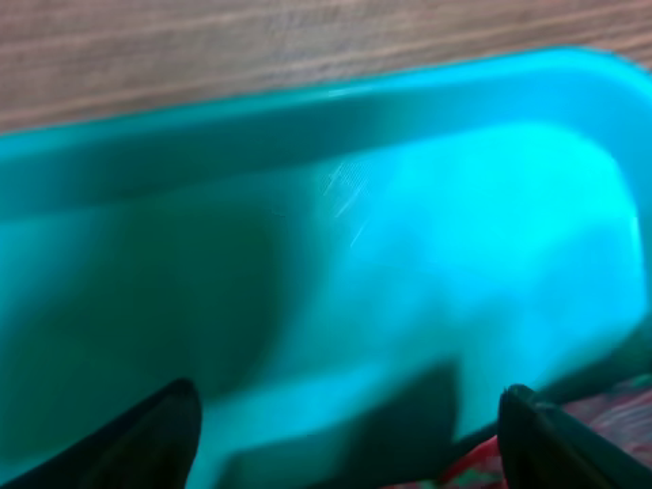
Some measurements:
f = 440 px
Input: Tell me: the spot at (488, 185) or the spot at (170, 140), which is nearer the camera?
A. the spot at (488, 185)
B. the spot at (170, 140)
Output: B
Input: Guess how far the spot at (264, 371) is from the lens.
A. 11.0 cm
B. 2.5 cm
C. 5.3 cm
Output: A
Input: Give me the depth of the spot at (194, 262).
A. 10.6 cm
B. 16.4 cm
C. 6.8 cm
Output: A
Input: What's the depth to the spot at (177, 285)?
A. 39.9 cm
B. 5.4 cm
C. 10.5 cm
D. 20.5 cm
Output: C
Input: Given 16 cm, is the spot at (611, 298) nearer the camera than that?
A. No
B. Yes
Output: B
